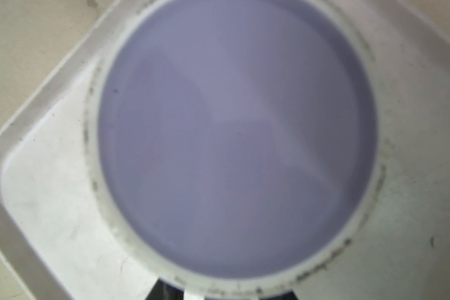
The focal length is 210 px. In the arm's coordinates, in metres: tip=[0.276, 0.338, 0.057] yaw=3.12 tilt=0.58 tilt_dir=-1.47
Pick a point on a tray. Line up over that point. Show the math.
Tray: at (433, 270)
Spot straight below the gripper: (219, 266)
Error right in the picture ~ 0.118 m
Error up in the picture ~ -0.014 m
Picture right, in the arm's axes = (cos(yaw), sin(yaw)) = (cos(3.12), sin(3.12)) = (-1.000, 0.022)
Picture up, in the arm's axes = (-sin(yaw), cos(yaw)) = (-0.022, -1.000)
Move = error right * picture right + error up * picture up = 0.118 * (-1.000, 0.022) + (-0.014) * (-0.022, -1.000) = (-0.118, 0.017) m
New position = tip + move = (0.276, 0.338) + (-0.118, 0.017) = (0.158, 0.355) m
Distance to move = sqrt((-0.118)**2 + 0.017**2) = 0.119 m
Lined up before moving (within 0.02 m)? 0.119 >= 0.02, so no
